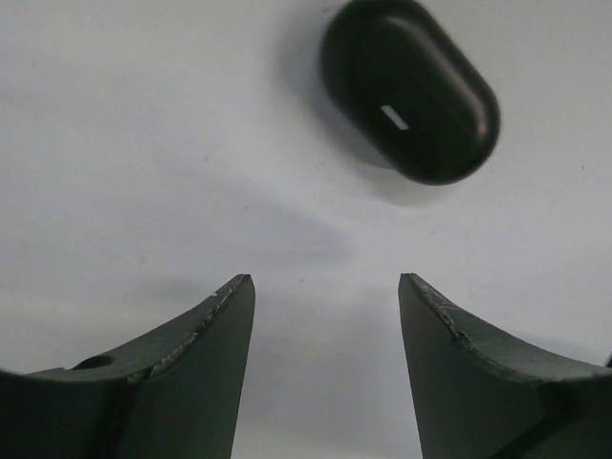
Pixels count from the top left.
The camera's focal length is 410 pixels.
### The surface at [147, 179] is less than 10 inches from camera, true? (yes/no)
yes

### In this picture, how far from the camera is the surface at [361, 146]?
6.1 inches

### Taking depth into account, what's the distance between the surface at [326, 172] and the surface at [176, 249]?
3.0 inches

